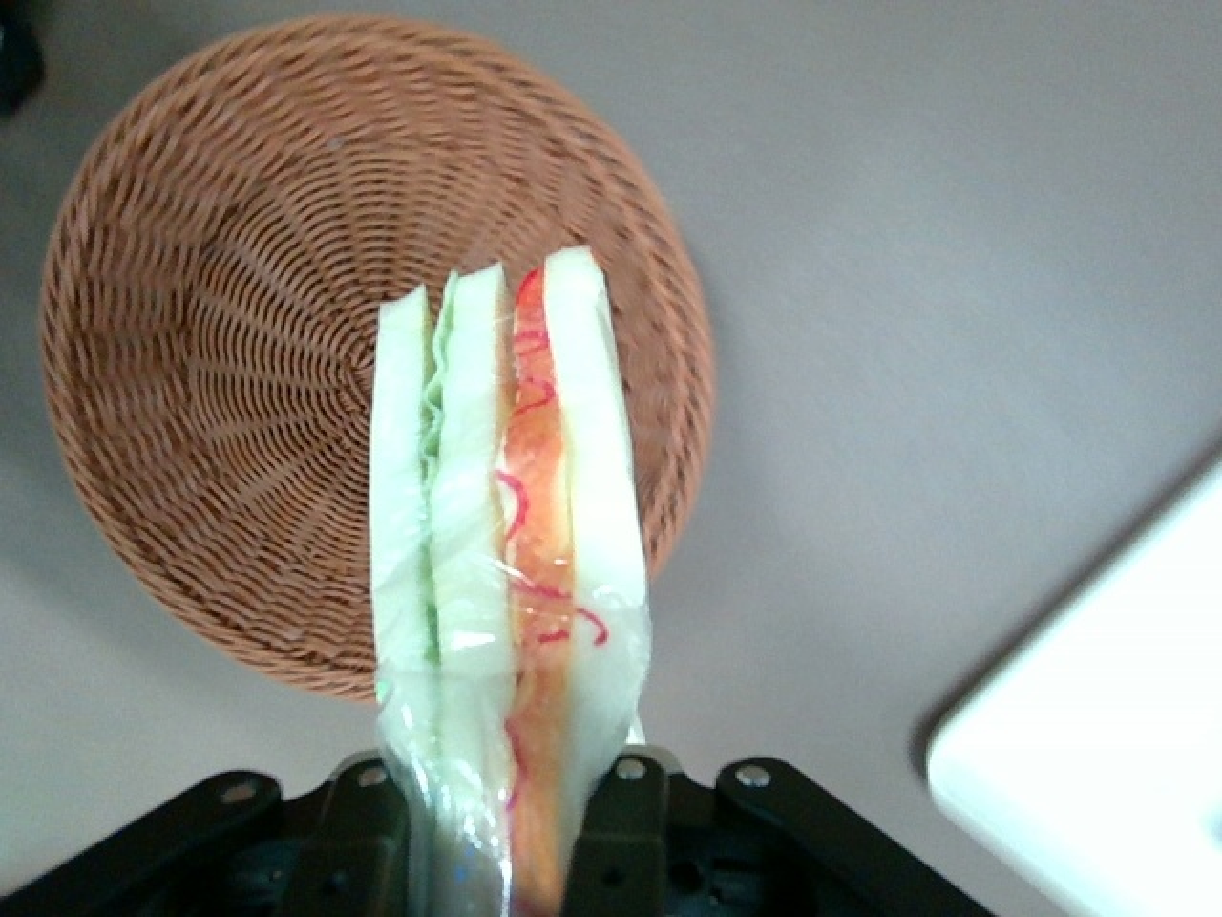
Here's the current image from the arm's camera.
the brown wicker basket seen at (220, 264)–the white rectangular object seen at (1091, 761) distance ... 20.0 inches
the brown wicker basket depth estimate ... 13.7 inches
